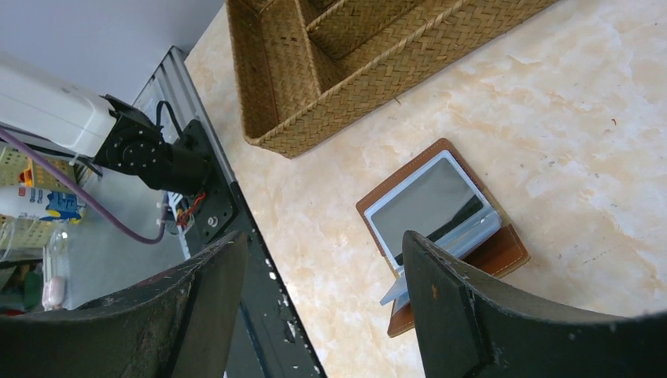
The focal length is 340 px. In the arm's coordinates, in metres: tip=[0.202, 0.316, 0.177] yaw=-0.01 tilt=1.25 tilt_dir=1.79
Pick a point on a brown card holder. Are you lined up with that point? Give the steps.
Brown card holder: at (499, 256)
Going straight down, the gripper lands at: (438, 266)
Gap right in the picture ≈ 0.048 m
Gap up in the picture ≈ 0.003 m
Picture right, in the arm's axes = (cos(yaw), sin(yaw)) = (cos(-0.01), sin(-0.01)) = (1.000, -0.010)
Picture up, in the arm's axes = (-sin(yaw), cos(yaw)) = (0.010, 1.000)
Move = gap right × picture right + gap up × picture up = 0.048 × (1.000, -0.010) + 0.003 × (0.010, 1.000) = (0.048, 0.003) m
Goal = tip + move = (0.202, 0.316) + (0.048, 0.003) = (0.250, 0.319) m
Length of the move = √(0.048² + 0.003²) = 0.048 m
Lined up (within 0.02 m)? 0.048 ≥ 0.02, so no
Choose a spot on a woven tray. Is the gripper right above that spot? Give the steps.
Woven tray: at (332, 55)
Going straight down, the gripper lands at: (438, 266)
Gap right in the picture ≈ -0.087 m
Gap up in the picture ≈ 0.229 m
Picture right, in the arm's axes = (cos(yaw), sin(yaw)) = (cos(-0.01), sin(-0.01)) = (1.000, -0.010)
Picture up, in the arm's axes = (-sin(yaw), cos(yaw)) = (0.010, 1.000)
Move = gap right × picture right + gap up × picture up = -0.087 × (1.000, -0.010) + 0.229 × (0.010, 1.000) = (-0.085, 0.230) m
Goal = tip + move = (0.202, 0.316) + (-0.085, 0.230) = (0.117, 0.546) m
Length of the move = √((-0.085)² + 0.230²) = 0.245 m
Lined up (within 0.02 m)? 0.245 ≥ 0.02, so no
